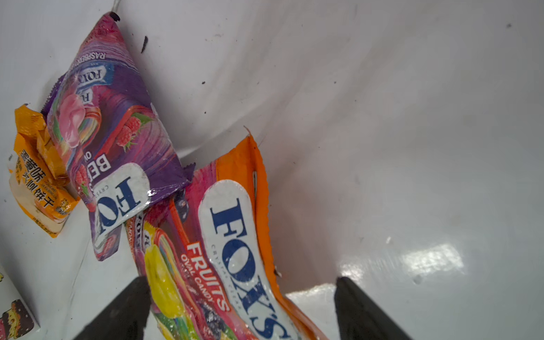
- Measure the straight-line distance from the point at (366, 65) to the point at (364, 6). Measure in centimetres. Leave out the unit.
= 2.8
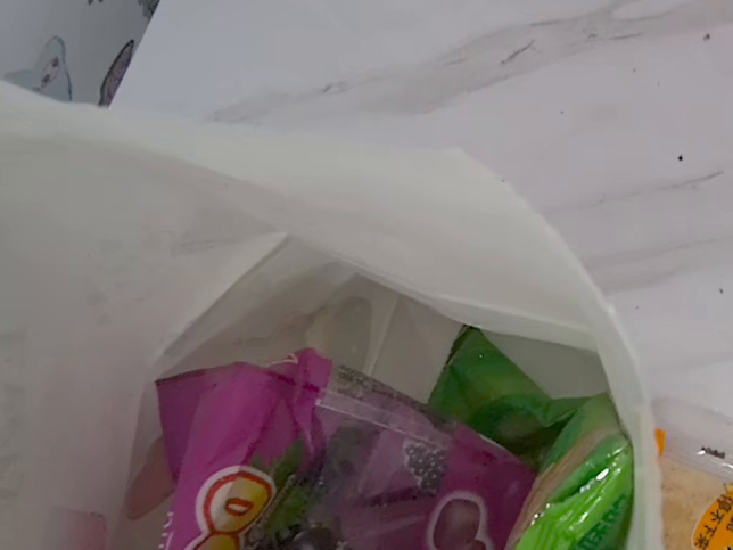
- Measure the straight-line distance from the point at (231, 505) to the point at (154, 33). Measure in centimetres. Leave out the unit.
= 41.9
